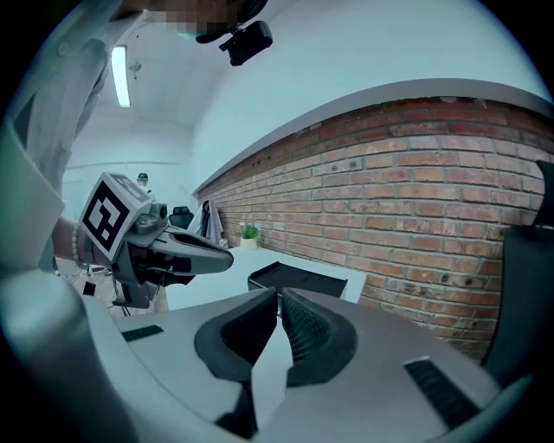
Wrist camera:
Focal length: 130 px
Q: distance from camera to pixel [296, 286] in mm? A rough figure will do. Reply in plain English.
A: I'd say 319 mm.
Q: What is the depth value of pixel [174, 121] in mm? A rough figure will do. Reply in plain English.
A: It's 2142 mm away.
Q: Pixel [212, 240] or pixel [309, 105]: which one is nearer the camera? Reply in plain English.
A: Pixel [309, 105] is in front.
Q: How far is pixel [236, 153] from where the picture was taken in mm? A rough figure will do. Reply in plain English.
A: Estimated at 907 mm.
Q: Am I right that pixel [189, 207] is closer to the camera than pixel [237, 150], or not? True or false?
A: False.
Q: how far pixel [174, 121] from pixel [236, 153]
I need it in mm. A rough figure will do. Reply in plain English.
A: Straight line: 3139 mm.
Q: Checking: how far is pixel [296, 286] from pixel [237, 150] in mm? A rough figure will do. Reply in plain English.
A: 990 mm or so.
